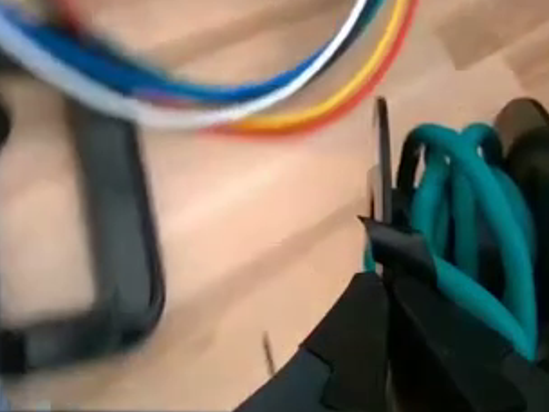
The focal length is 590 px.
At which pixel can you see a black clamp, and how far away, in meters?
(94, 230), 0.256 meters

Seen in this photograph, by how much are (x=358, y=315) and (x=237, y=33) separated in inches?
10.86

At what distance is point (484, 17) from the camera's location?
434 millimetres

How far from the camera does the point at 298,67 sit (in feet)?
1.06

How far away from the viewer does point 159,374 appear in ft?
0.85

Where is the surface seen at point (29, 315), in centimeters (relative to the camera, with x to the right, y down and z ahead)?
(-9.8, 4.4, 24.2)

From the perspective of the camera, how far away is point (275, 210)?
0.31 meters

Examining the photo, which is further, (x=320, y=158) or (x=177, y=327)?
(x=320, y=158)

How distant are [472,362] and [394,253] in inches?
1.52

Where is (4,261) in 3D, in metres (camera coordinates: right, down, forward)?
(-0.109, 0.022, 0.246)

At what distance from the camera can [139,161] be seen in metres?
0.28

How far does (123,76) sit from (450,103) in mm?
222

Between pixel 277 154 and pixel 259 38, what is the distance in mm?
71

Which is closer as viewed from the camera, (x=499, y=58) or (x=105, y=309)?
(x=105, y=309)

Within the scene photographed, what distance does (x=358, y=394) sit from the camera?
61mm

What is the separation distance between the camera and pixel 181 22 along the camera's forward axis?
1.044 ft

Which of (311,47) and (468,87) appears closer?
(311,47)

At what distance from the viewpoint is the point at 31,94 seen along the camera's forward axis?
271 millimetres
